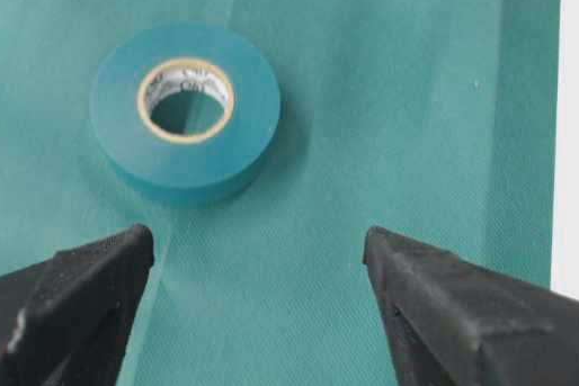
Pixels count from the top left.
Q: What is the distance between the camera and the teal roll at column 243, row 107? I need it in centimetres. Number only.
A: 27.9
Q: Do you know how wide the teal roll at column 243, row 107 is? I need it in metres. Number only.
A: 0.071
